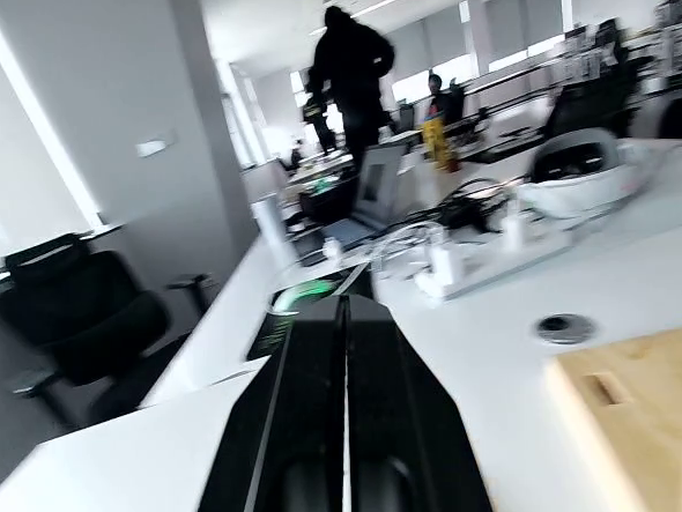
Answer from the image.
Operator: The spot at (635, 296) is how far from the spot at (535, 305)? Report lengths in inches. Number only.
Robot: 4.0
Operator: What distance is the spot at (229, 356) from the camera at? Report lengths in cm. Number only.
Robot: 60.4
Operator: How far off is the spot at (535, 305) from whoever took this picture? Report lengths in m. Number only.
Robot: 0.446
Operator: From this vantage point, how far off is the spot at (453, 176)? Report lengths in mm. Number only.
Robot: 1285
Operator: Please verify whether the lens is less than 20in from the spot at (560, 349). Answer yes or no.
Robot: yes
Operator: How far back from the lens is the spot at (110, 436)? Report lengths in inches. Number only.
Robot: 19.1
